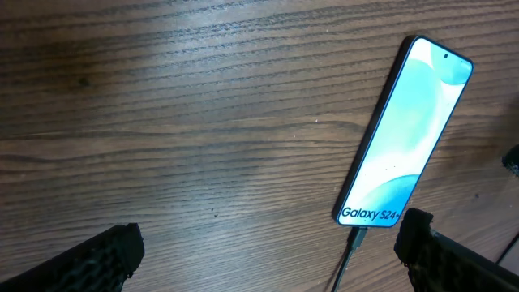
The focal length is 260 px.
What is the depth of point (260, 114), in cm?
16.9
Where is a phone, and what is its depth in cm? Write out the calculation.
Location: (431, 71)
Edge pixels: (353, 226), (443, 46)
Span in pixels = sqrt((443 - 353)^2 + (226 - 46)^2) = 201 px
Physical span ≈ 15.7 cm
Distance = focal length * physical span / span in pixels = 260 * 15.7 / 201 = 20.3 cm
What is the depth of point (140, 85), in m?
0.14
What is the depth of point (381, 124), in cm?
20.0
